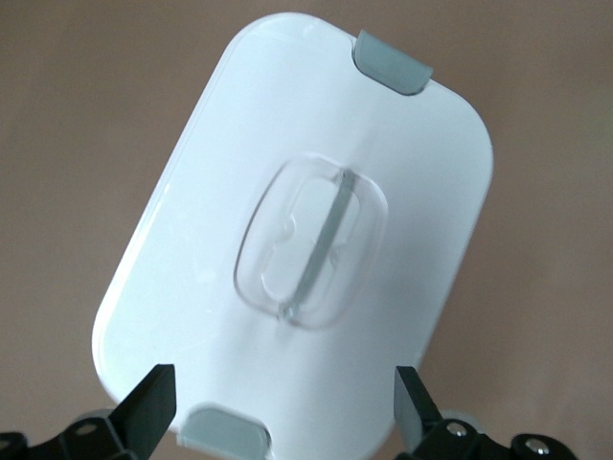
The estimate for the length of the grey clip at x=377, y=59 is 2.5 inches.
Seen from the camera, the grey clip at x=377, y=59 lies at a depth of 11.4 inches.
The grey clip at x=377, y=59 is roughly 1.1 inches across.
